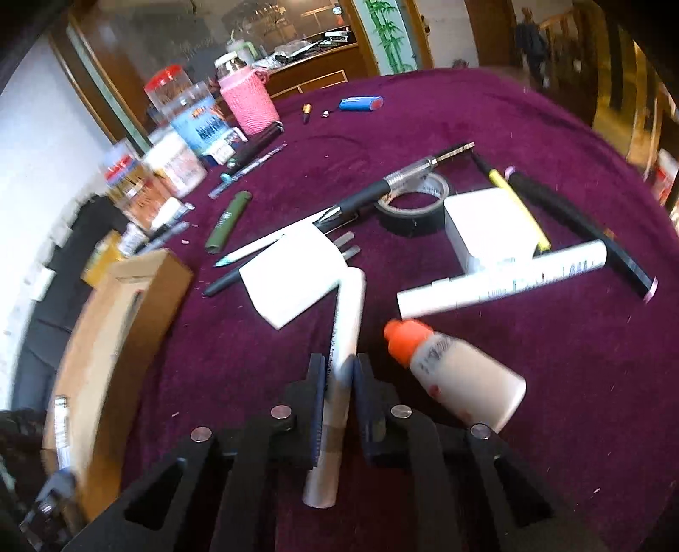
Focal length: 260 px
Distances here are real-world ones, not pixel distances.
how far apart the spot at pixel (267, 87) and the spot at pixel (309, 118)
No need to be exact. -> About 79 centimetres apart.
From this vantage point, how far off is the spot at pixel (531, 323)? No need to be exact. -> Estimated at 11 centimetres.
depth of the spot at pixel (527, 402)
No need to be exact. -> 9 centimetres, roughly.
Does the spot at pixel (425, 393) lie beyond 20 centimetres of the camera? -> no
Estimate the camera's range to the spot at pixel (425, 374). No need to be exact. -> Close to 10 centimetres.
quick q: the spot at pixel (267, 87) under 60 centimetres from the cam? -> no
